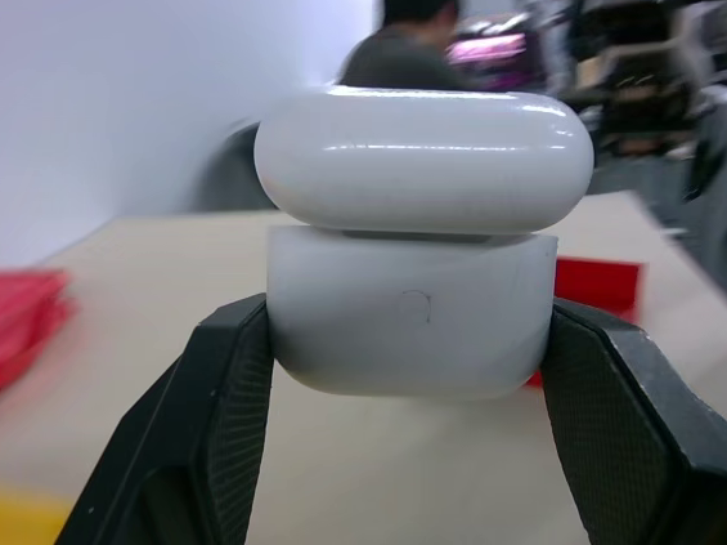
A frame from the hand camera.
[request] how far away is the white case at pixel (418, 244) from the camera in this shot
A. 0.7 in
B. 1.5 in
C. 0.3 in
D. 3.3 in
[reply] D. 3.3 in
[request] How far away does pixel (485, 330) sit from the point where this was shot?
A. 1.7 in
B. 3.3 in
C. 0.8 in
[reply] B. 3.3 in
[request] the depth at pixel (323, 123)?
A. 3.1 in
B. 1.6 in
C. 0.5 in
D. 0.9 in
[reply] A. 3.1 in
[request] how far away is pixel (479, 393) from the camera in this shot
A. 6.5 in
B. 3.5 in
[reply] B. 3.5 in
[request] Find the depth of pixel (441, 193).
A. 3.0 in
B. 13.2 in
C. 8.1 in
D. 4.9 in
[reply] A. 3.0 in
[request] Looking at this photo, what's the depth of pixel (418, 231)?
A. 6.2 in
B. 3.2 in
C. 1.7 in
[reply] B. 3.2 in
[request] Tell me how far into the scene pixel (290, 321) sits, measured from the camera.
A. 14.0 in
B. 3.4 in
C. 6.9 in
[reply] B. 3.4 in
